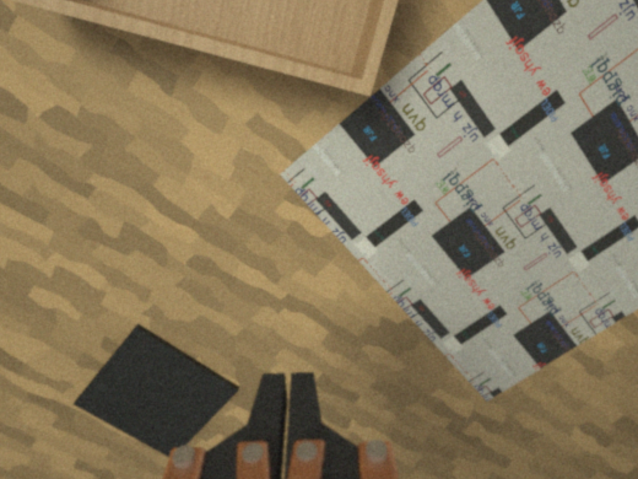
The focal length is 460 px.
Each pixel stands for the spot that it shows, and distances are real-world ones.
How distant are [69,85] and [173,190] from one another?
0.072 metres

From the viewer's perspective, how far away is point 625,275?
0.279 metres

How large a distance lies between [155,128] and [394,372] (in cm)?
21.0

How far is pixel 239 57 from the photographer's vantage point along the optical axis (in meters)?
0.177

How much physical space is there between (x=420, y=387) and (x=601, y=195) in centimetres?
16.2

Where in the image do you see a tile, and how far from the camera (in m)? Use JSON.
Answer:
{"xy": [155, 392], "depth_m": 0.301}

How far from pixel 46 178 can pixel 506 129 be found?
0.249m

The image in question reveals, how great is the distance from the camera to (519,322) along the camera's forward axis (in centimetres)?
29.1

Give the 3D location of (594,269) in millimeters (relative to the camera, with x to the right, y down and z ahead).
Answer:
(166, 18, 277)

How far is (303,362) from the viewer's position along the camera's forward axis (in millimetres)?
300

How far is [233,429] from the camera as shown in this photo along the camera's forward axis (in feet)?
1.051

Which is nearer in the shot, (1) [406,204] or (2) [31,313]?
(1) [406,204]

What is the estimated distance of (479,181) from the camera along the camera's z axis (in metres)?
0.254

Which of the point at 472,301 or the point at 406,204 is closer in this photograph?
the point at 406,204

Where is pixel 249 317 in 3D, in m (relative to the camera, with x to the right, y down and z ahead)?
(-0.043, 0.048, 0.285)

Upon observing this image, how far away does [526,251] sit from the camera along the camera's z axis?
0.271m

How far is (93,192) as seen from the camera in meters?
0.252
